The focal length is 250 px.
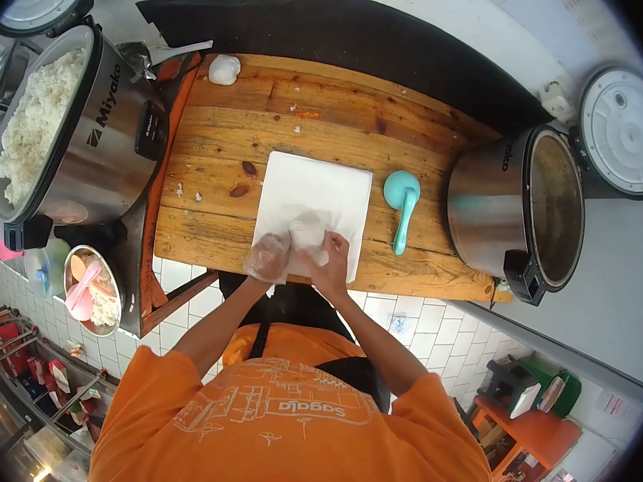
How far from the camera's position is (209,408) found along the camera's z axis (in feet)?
0.808

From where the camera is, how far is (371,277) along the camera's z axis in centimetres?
62.0

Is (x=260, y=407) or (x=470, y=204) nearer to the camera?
(x=260, y=407)

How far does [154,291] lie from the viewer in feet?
1.795

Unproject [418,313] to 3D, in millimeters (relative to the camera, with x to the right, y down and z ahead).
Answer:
(621, 455, 1434)

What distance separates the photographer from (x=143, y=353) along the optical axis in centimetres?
27.5

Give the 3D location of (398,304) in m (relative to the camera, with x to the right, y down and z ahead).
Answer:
(0.475, 0.389, 1.428)

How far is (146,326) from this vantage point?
19.92 inches

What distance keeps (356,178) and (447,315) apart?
4.442 feet

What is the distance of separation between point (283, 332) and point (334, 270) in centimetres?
19.3

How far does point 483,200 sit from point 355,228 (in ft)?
1.039

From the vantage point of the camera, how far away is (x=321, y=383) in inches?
13.07

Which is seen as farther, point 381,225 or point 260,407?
point 381,225

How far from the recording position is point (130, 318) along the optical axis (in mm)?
461

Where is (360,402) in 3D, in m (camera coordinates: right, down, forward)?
(0.056, 0.222, 0.284)

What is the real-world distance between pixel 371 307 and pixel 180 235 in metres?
1.184

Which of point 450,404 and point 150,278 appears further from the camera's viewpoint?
point 150,278

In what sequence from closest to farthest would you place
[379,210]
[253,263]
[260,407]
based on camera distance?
1. [260,407]
2. [253,263]
3. [379,210]

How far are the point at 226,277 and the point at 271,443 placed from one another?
97.0cm

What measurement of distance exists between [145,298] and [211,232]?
0.254 metres

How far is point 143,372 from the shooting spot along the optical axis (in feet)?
0.797

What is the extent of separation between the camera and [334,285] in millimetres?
473

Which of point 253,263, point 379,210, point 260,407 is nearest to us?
point 260,407
